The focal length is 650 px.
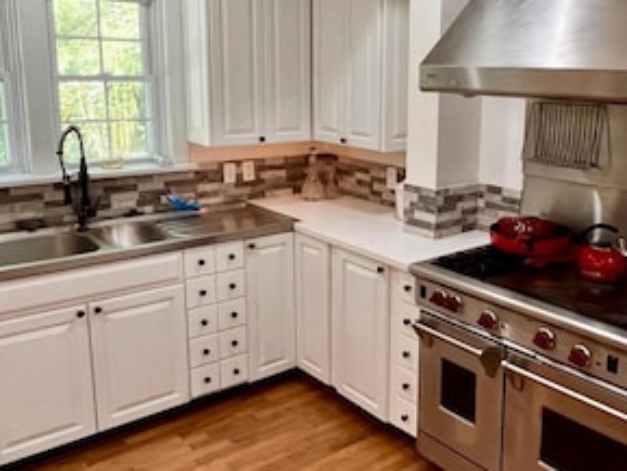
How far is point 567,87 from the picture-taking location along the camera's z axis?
190cm

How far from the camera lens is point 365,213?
11.5 ft

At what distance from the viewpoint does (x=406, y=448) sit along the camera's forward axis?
293cm

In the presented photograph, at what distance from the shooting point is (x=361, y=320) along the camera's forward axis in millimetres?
2995

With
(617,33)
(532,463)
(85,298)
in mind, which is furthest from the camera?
(85,298)

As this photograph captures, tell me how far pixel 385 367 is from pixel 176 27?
2049mm

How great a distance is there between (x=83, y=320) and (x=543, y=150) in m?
2.06

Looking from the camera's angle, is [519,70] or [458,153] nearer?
[519,70]

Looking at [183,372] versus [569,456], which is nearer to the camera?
[569,456]

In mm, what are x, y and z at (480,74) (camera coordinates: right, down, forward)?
(587, -563, 2178)

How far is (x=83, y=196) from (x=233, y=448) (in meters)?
1.37

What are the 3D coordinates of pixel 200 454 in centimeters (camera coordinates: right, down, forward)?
(-46, 92, 298)

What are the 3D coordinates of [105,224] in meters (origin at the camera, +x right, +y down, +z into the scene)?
(-0.99, -0.07, 3.38)

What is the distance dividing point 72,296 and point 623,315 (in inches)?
83.5

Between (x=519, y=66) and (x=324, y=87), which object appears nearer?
(x=519, y=66)

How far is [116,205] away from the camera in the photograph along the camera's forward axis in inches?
137

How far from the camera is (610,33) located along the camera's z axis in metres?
1.89

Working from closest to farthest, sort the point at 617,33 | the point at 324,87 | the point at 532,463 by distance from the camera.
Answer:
1. the point at 617,33
2. the point at 532,463
3. the point at 324,87

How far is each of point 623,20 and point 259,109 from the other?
204 cm

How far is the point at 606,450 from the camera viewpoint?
198cm

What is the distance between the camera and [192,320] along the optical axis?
10.4 ft

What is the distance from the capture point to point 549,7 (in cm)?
216

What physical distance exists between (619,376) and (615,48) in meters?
0.99
